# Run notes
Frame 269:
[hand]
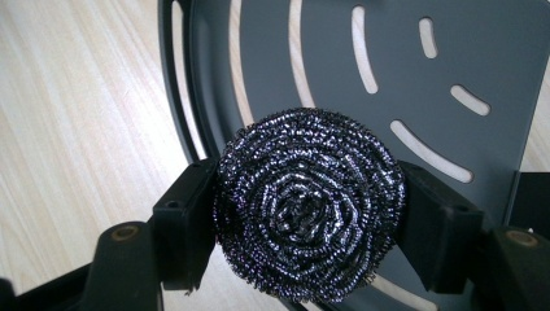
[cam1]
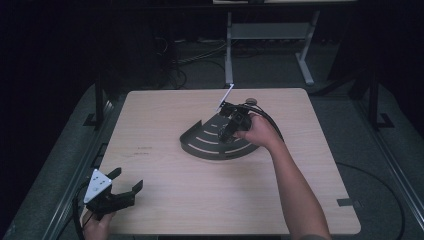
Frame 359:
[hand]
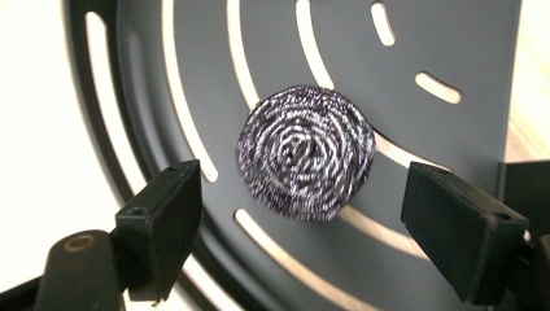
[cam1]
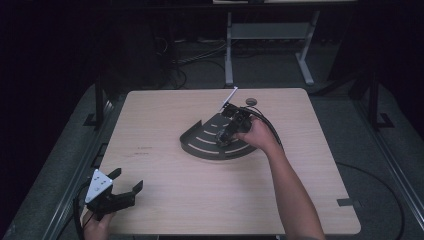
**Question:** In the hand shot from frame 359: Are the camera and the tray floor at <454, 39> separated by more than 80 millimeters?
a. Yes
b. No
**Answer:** a. Yes

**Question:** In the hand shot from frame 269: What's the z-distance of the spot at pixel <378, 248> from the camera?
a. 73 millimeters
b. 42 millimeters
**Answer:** a. 73 millimeters

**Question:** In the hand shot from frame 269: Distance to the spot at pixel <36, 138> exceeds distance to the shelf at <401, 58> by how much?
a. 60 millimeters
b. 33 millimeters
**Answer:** b. 33 millimeters

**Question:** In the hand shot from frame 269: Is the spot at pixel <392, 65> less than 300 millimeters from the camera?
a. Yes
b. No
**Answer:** a. Yes

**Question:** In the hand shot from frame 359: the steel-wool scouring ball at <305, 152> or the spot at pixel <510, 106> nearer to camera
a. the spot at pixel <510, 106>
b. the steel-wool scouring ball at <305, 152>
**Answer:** b. the steel-wool scouring ball at <305, 152>

